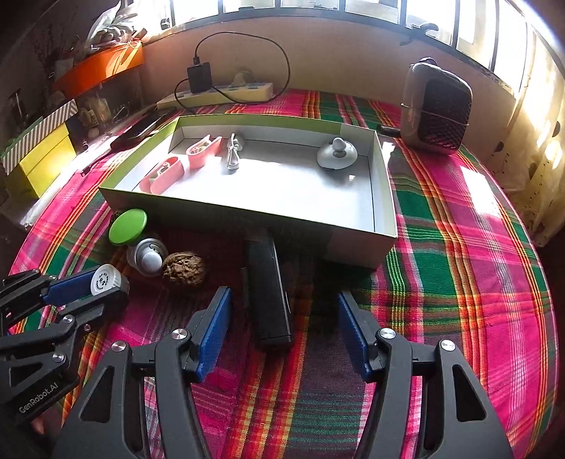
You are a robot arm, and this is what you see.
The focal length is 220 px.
nearest to cam (the white knob|the shallow green-edged box):
The shallow green-edged box
nearest to cam (the grey heater|the long black bar):
The long black bar
true width of the long black bar:
0.020 m
